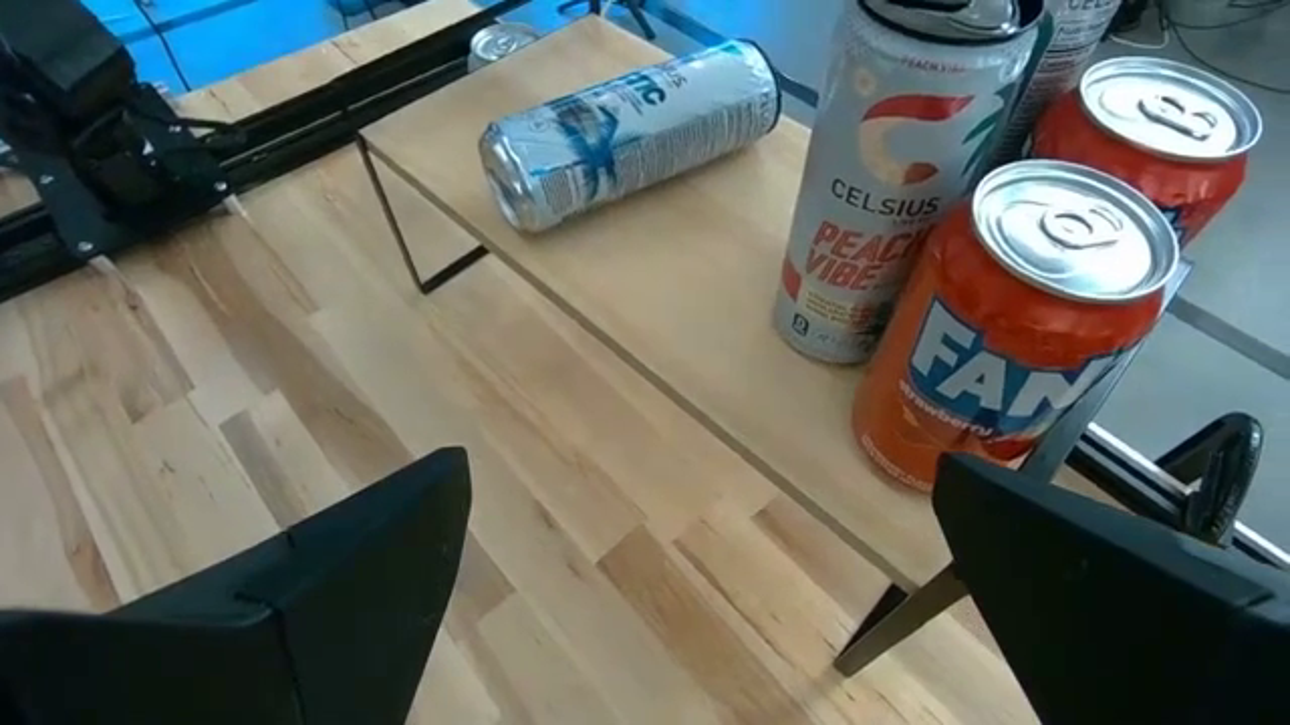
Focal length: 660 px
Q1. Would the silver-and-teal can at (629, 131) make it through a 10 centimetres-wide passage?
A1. yes

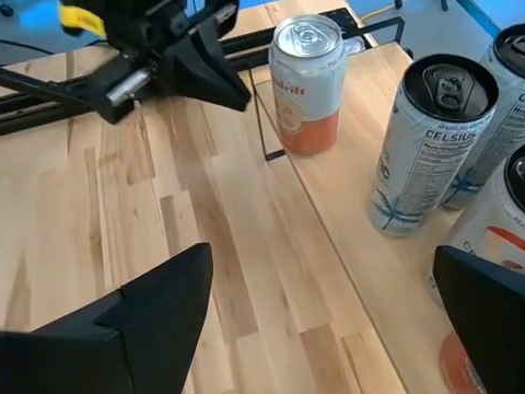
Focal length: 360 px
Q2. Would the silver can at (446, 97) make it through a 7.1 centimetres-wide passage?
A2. yes

